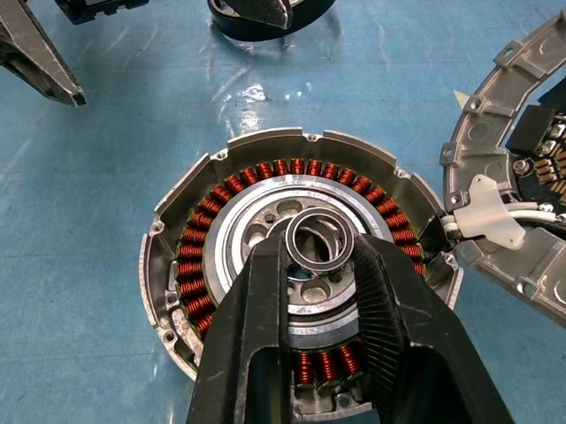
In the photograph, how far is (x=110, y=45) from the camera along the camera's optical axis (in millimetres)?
215

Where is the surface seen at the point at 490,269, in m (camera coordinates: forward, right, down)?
(0.092, 0.056, 0.014)

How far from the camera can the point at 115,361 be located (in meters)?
0.12

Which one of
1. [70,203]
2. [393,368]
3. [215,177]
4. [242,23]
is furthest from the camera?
[242,23]

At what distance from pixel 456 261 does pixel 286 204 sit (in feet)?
0.18

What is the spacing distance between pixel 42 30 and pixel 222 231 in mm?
73

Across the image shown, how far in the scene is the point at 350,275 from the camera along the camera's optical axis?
98mm

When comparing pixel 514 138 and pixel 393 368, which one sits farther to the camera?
pixel 514 138

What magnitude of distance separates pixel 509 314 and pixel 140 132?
0.583 ft

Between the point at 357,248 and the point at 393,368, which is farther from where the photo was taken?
the point at 357,248

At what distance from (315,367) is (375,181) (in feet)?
0.22

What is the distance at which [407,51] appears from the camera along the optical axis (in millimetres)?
213

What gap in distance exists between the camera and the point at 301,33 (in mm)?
223

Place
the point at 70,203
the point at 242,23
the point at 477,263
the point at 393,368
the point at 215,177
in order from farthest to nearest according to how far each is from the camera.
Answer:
the point at 242,23 > the point at 70,203 > the point at 215,177 > the point at 477,263 > the point at 393,368

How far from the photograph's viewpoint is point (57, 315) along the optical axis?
0.12m

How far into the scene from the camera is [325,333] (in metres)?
0.09

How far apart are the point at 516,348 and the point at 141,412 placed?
4.94 inches

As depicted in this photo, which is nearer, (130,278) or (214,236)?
(214,236)

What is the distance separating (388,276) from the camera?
0.245ft

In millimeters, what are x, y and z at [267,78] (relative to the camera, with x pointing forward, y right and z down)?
(197, -6, -77)

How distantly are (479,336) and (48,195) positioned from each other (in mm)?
181

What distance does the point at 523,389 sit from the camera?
11.3 centimetres

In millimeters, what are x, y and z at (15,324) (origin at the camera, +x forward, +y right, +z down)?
(121, -92, 38)
